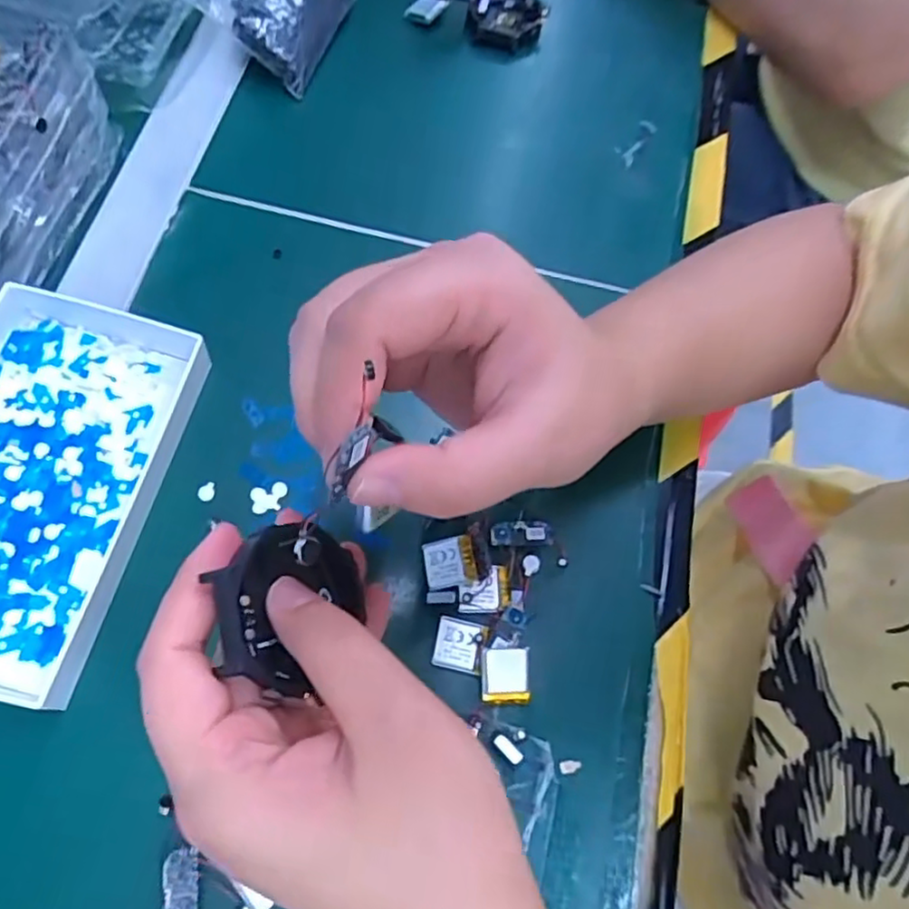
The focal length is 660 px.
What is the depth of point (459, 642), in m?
0.28
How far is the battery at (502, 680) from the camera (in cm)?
28.0
